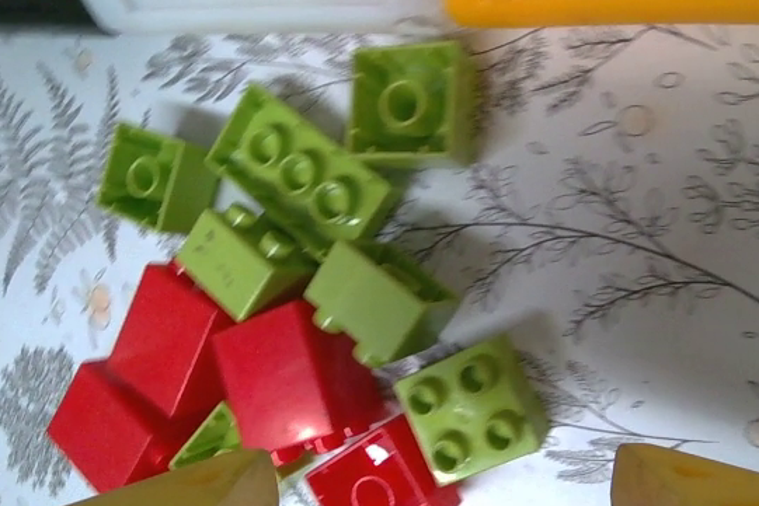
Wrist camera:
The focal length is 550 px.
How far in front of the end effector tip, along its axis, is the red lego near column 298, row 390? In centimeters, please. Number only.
5.3
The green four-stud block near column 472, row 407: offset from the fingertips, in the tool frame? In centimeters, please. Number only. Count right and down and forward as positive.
0.8, 2.5, 4.6
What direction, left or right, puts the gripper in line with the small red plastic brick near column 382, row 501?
left
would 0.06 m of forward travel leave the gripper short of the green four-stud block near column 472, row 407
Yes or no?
No
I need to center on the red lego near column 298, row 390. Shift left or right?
left
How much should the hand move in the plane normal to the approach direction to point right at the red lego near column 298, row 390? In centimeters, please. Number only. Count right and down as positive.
-3.9, 2.4
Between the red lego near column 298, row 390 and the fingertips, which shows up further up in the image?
The red lego near column 298, row 390
